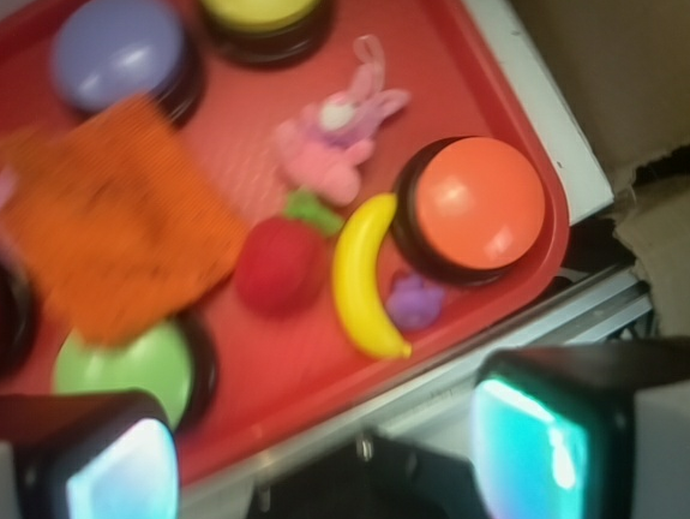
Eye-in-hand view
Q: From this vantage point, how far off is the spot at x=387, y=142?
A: 24.5 centimetres
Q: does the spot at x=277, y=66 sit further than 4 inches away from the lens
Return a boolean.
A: true
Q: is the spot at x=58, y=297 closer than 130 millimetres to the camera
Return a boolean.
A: false
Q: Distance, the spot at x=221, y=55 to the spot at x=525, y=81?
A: 19.7 centimetres
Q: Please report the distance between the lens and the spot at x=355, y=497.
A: 19.9 centimetres
